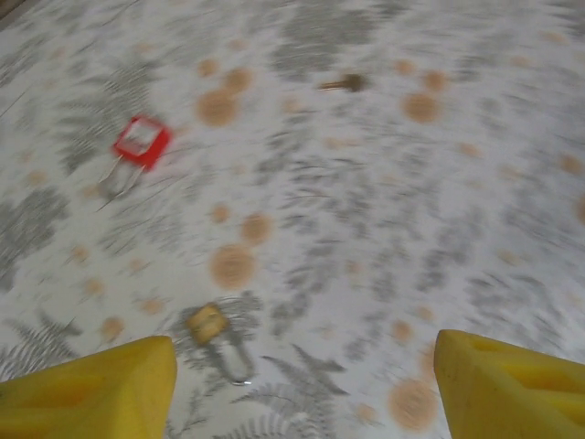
Q1. For an arm entering from the left edge of the camera's view, which of the red padlock at (144, 139) or the key at (354, 82) is first in line?
A) the red padlock
B) the key
A1. A) the red padlock

Q2. If you had to point to where the red padlock at (144, 139) isn't, would you point left or right of centre?
A) right
B) left
A2. A) right

Q3. If the photo were rotated 90 degrees clockwise, which would be further right: the key at (354, 82) or the worn brass padlock at (210, 326)?
A) the worn brass padlock
B) the key
A3. B) the key

Q4. Measuring distance in pixels from the image's bottom edge, which of the red padlock at (144, 139) or the worn brass padlock at (210, 326) is farther?
A) the worn brass padlock
B) the red padlock
A4. B) the red padlock

